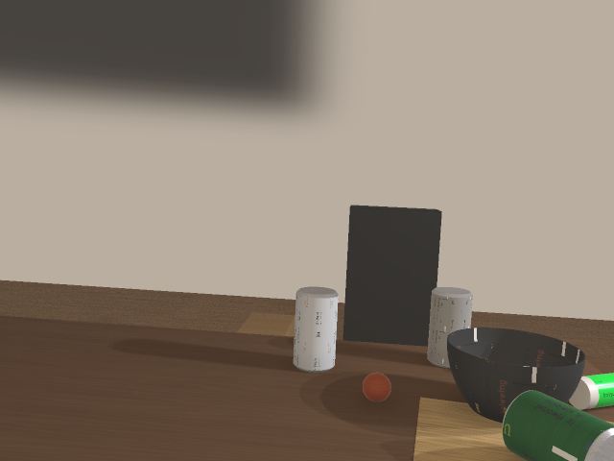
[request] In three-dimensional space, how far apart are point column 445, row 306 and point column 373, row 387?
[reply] 8.9 inches
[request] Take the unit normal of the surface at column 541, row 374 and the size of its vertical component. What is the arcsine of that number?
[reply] 4 deg
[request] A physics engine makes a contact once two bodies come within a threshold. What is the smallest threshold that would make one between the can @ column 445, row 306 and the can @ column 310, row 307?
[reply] 6.4 inches
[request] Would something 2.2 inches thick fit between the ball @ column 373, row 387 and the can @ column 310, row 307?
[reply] yes
